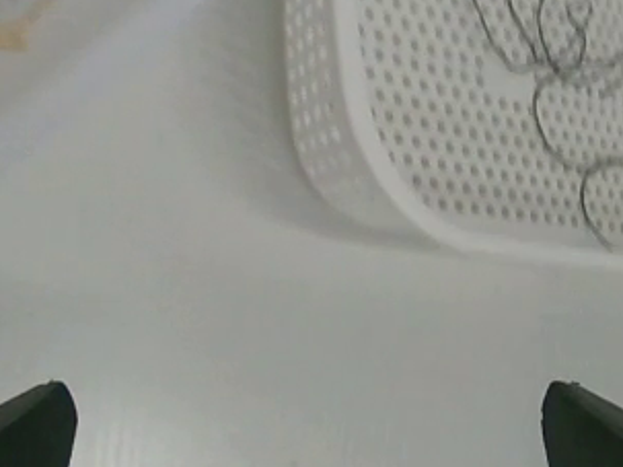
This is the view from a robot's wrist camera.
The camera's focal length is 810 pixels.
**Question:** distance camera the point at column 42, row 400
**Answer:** approximately 13.3 centimetres

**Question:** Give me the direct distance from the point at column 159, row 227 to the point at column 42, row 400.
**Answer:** approximately 22.9 centimetres

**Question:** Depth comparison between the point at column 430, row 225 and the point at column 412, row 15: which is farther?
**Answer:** the point at column 412, row 15

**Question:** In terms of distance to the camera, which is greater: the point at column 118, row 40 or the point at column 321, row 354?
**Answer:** the point at column 321, row 354

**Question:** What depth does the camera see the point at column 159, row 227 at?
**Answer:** approximately 35.8 centimetres

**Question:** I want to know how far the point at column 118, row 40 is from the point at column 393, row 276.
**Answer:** approximately 21.6 centimetres

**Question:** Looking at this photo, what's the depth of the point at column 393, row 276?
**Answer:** approximately 42.3 centimetres

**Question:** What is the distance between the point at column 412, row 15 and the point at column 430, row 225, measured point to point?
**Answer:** approximately 16.7 centimetres

